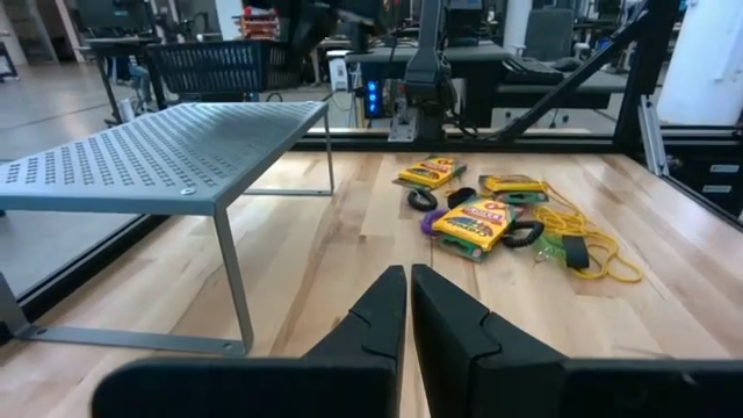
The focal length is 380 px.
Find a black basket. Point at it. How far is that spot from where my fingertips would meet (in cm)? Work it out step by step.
Where the fingertips would meet: pixel (409, 279), depth ≈ 11.0 cm
Black basket: pixel (228, 65), depth ≈ 39.2 cm
Ahead = object depth - fingertip depth = 39.2 - 11.0 = 28.2 cm
Right of the fingertips ≈ -16.4 cm
Down from the fingertips ≈ -17.4 cm
Distance = sqrt(ahead^2 + right^2 + down^2) = sqrt(28.2^2 + (-16.4)^2 + (-17.4)^2) = 37.0 cm
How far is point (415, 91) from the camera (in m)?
0.680
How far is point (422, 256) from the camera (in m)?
0.414
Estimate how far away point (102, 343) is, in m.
0.310
